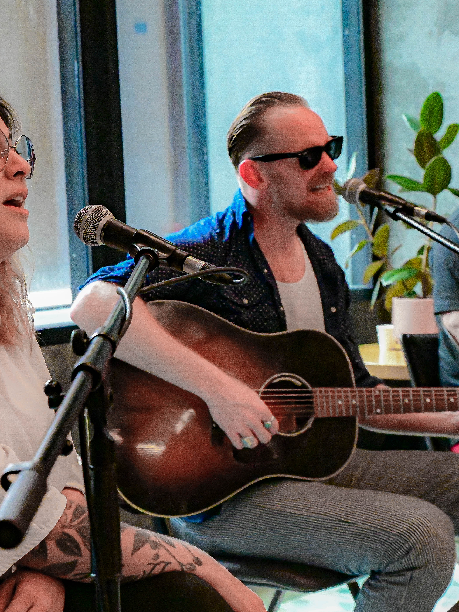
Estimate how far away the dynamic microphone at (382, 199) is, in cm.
179.3
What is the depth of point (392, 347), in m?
3.301
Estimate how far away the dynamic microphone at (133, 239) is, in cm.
116.9
